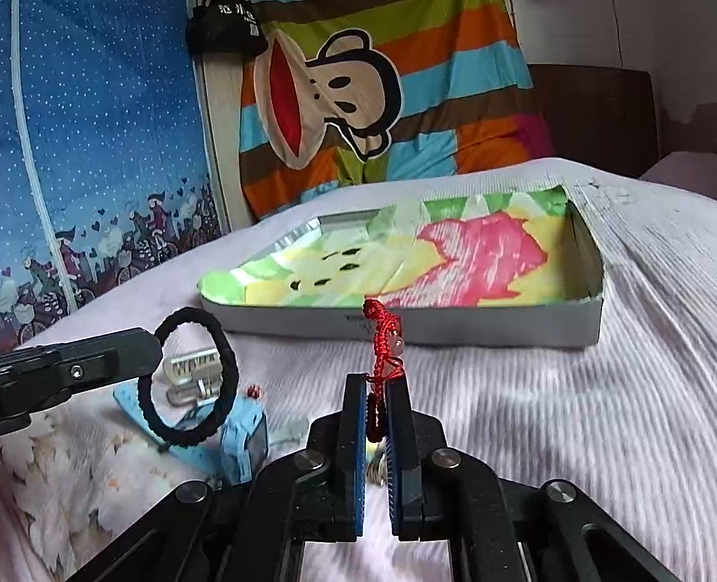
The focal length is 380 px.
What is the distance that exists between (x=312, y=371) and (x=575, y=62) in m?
1.806

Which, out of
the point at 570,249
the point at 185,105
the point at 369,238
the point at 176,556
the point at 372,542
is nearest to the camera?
the point at 176,556

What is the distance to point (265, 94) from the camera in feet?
4.889

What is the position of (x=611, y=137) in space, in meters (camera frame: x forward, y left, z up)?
(1.326, -1.140, 0.696)

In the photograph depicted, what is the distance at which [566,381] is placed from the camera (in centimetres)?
19.8

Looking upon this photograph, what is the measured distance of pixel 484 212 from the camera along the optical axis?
0.423 meters

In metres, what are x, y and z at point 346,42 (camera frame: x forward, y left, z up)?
(1.489, 0.063, 1.160)

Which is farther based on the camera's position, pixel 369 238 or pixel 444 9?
pixel 444 9

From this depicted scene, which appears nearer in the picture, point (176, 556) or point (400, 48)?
point (176, 556)

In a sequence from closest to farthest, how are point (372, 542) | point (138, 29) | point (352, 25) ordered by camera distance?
point (372, 542)
point (138, 29)
point (352, 25)

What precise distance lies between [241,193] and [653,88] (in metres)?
1.998

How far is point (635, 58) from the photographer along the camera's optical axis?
113.5 centimetres

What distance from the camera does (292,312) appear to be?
0.287 m

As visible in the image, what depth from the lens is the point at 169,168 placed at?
3.686 ft

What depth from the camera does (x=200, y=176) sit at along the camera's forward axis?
1279 mm

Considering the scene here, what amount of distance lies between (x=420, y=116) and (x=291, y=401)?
4.835ft

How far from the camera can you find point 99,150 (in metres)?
0.863

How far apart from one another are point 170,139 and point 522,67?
57.72 inches

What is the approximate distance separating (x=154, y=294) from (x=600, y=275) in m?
0.435

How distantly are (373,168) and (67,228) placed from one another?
3.723 ft

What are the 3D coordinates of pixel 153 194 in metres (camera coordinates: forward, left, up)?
(1.068, 0.665, 0.310)

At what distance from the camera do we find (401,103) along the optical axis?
1490 millimetres

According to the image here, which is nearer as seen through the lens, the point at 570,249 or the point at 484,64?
the point at 570,249
